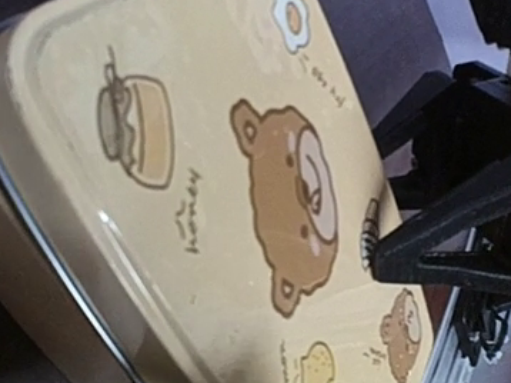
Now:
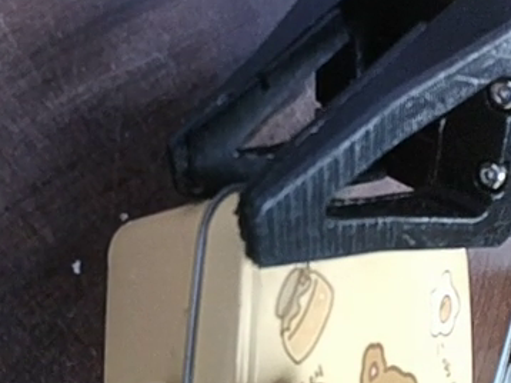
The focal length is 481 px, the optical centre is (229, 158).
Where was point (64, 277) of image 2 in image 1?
moved
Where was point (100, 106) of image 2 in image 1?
out of view
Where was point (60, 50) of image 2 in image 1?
out of view
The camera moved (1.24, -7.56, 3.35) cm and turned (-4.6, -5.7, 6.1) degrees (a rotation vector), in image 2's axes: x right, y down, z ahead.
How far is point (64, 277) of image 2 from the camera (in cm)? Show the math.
In image 1: it moved, so can't triangulate
Depth by eye ≈ 12.4 cm
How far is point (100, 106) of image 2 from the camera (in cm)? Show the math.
In image 1: out of view, so can't triangulate
Depth by eye ≈ 14.3 cm
